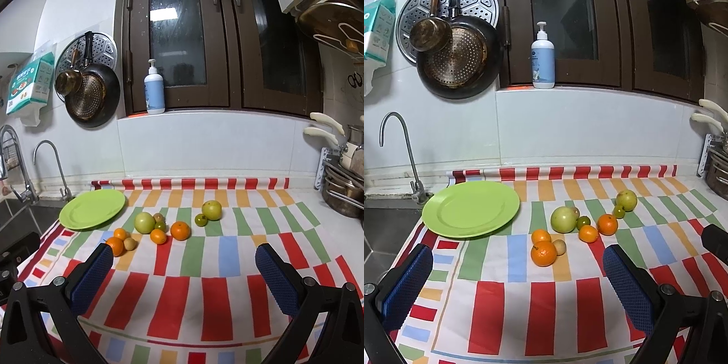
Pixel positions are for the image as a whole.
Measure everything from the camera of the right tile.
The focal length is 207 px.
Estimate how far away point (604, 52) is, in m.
0.475
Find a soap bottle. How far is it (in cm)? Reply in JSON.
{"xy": [543, 60], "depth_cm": 44.7}
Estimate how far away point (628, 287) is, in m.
0.075
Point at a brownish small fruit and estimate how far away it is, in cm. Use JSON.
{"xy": [559, 246], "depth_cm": 32.5}
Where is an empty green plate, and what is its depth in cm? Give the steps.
Location: (472, 209)
Edges: (423, 220), (519, 198)
Apparent size = √((519 - 423)² + (220 - 198)²) = 98 px
Physical size ≈ 21.8 cm
Depth = focal length × physical size / apparent size = 207 × 21.8 / 98 = 46.0 cm
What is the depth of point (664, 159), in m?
0.552
